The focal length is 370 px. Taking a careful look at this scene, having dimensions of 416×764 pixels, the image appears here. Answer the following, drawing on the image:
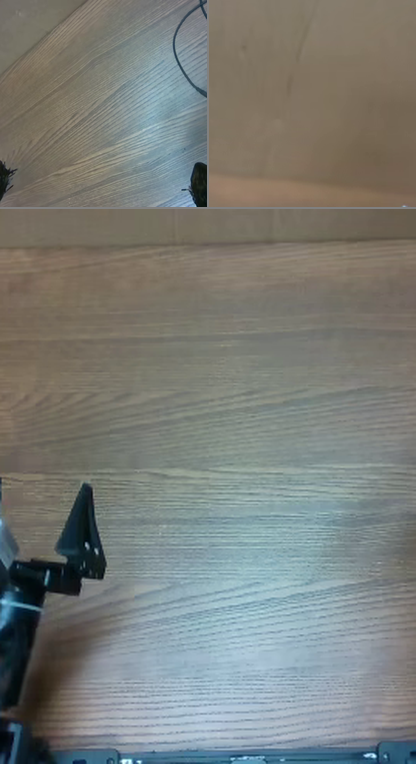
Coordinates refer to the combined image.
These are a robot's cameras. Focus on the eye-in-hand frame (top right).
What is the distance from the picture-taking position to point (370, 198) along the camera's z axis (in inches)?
30.23

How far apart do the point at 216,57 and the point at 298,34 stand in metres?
0.144

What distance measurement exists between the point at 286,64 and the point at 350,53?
0.120 meters

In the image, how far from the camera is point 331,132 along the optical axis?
73.7cm

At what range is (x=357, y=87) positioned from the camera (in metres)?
0.724

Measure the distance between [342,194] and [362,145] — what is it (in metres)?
0.108

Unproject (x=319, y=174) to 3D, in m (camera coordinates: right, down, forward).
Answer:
(0.009, 0.141, 0.763)

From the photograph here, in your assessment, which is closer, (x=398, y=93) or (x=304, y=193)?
(x=304, y=193)

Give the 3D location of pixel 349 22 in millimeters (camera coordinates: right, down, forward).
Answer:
(57, -138, 666)

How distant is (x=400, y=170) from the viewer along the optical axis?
0.850 meters

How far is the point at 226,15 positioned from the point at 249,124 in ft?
0.643

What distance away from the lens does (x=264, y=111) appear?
0.660 metres

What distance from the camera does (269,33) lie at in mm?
611

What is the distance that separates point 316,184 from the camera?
742 mm

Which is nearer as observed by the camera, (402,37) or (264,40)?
(264,40)

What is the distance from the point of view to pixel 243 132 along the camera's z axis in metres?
0.657

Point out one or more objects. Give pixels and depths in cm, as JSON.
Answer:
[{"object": "brown wall", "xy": [218, 26], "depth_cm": 57.0}]
